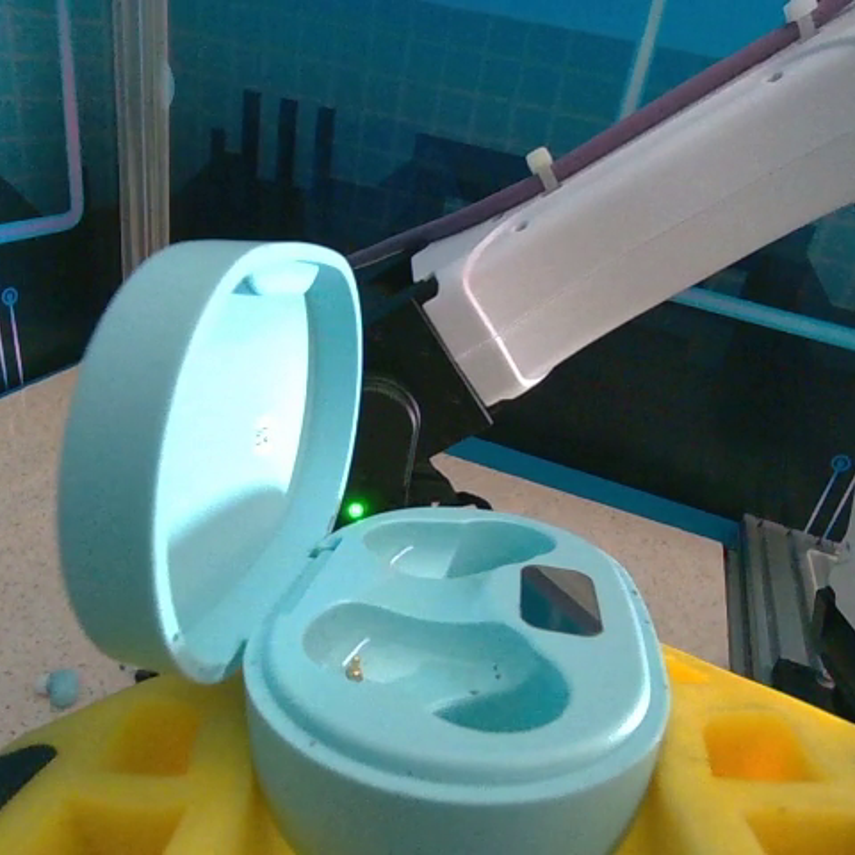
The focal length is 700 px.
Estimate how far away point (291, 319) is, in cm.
8.7
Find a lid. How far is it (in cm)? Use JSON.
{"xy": [209, 435], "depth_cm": 7.5}
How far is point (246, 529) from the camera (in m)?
0.085
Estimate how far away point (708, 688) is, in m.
0.072
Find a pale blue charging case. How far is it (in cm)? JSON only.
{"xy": [431, 722], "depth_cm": 5.6}
